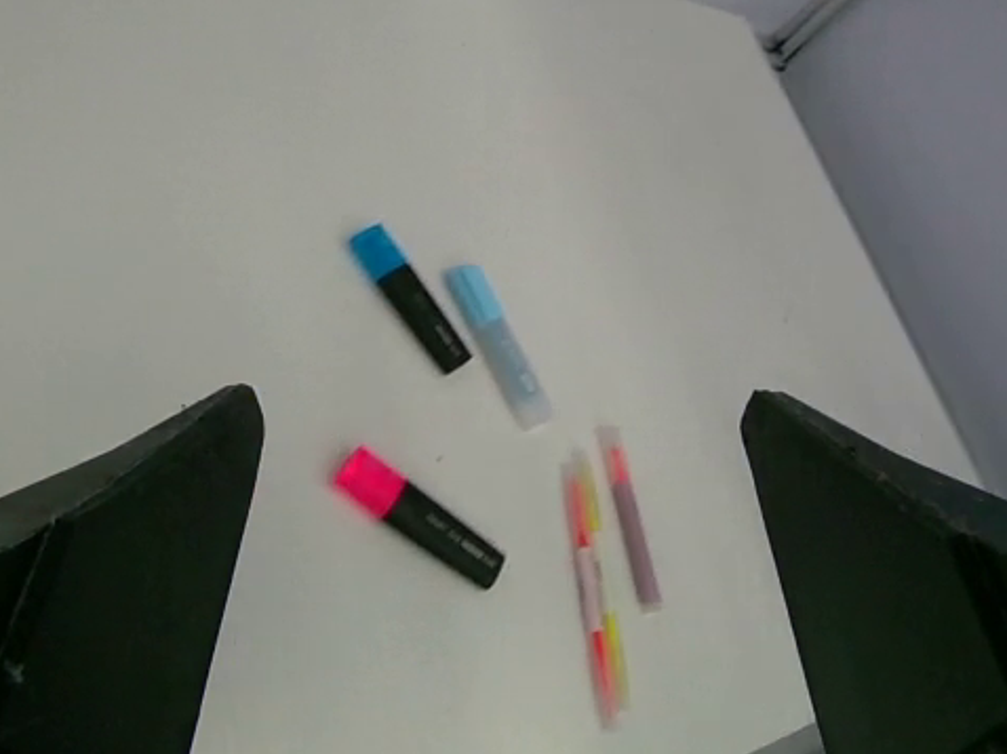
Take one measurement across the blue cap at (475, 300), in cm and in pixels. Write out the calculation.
True size ~ 4.3 cm
Edges: (459, 267), (487, 323)
Size in pixels = sqrt((487 - 459)**2 + (323 - 267)**2) = 63 px
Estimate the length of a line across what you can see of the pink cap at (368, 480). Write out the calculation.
True size ~ 3.4 cm
Edges: (344, 461), (394, 500)
Size in pixels = sqrt((394 - 344)**2 + (500 - 461)**2) = 63 px
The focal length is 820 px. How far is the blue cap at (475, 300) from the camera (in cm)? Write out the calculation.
Depth = focal length * true size / size in pixels = 820 * 4.3 / 63 = 56.0 cm
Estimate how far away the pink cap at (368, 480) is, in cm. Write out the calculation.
Depth = focal length * true size / size in pixels = 820 * 3.4 / 63 = 44.3 cm
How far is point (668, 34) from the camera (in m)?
0.870
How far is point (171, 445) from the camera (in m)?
0.112
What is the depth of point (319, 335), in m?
0.486
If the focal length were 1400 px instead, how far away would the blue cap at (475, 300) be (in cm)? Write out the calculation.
Depth = focal length * true size / size in pixels = 1400 * 4.3 / 63 = 95.6 cm
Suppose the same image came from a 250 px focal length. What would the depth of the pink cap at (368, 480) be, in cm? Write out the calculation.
Depth = focal length * true size / size in pixels = 250 * 3.4 / 63 = 13.5 cm
